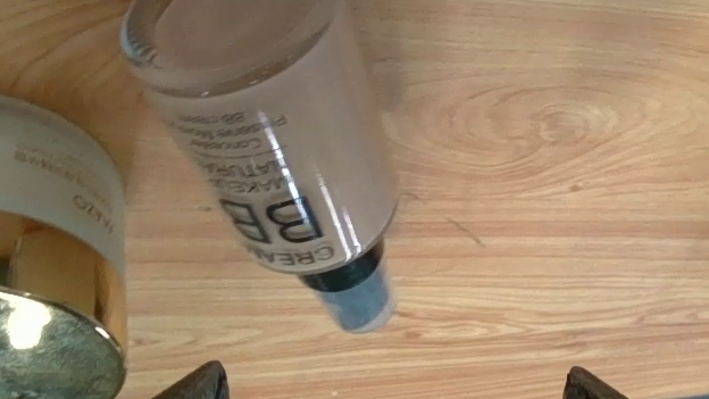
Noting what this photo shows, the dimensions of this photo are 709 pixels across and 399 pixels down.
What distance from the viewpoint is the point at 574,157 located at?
7.70 inches

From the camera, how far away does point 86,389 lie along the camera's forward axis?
142 mm

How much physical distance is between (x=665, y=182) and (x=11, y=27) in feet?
0.557

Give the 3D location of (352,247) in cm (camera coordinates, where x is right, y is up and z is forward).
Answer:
(0.0, -1.0, 14.6)

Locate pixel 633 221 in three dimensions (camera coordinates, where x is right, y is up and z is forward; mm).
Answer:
(86, -7, 223)

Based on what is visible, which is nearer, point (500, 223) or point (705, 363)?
point (500, 223)

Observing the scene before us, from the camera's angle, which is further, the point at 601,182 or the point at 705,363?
the point at 705,363

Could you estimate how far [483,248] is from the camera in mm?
217

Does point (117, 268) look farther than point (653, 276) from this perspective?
No

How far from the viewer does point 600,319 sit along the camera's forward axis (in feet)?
0.872

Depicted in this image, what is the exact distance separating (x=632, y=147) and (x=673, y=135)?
1.2 centimetres

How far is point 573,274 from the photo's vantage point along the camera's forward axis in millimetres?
239

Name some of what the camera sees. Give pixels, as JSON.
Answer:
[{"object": "clear BB cream bottle", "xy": [275, 123]}]

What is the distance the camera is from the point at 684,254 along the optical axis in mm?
243

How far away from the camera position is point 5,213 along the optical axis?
12.9 centimetres

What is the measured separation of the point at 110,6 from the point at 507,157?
100 millimetres

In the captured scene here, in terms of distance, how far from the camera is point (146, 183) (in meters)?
0.172

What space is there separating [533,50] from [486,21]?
16 mm
